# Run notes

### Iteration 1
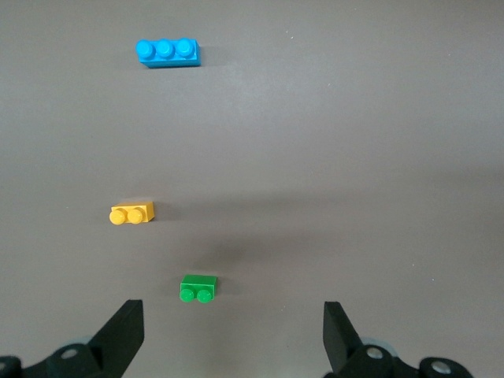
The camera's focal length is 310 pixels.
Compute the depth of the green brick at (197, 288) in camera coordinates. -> It's 560 mm away.
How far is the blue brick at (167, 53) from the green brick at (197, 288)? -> That's roughly 404 mm.
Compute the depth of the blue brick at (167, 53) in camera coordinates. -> The blue brick at (167, 53) sits about 481 mm away.
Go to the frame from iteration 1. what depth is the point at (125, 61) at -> Around 527 mm.
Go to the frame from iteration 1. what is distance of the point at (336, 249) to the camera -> I'd say 591 mm.

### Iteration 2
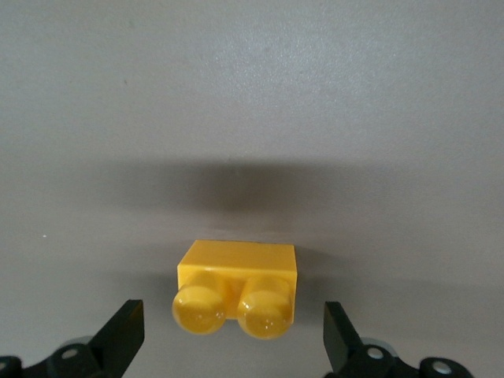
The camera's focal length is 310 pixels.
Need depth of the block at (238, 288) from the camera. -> About 154 mm.
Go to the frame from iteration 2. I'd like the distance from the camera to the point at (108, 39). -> Its depth is about 169 mm.
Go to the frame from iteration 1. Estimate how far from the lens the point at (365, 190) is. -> 570 mm.
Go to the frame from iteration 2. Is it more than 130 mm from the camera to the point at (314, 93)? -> yep
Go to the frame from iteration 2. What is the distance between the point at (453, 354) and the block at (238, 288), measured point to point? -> I'd say 156 mm.
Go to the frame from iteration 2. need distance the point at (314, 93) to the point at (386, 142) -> Best guess: 50 mm.
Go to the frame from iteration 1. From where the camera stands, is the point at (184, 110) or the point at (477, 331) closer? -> It looks like the point at (184, 110) is nearer.
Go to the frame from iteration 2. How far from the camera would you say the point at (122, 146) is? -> It's 182 mm away.
